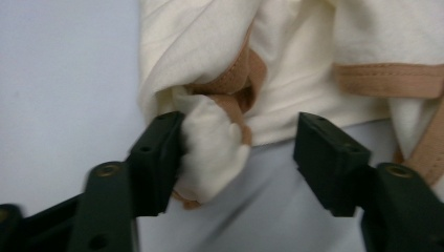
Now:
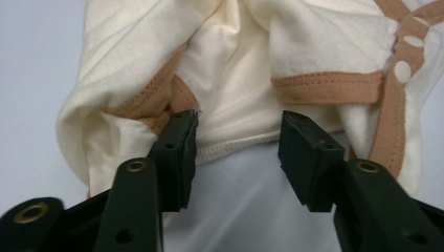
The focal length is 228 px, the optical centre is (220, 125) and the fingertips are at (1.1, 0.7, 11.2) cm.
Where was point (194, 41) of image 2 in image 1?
[260, 8]
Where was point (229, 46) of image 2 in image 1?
[292, 14]
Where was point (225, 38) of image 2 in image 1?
[288, 5]
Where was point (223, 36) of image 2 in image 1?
[287, 3]
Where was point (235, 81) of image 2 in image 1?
[293, 52]
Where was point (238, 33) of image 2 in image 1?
[300, 1]
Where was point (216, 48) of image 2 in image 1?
[280, 17]
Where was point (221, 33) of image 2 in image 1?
[285, 0]
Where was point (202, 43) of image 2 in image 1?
[267, 10]
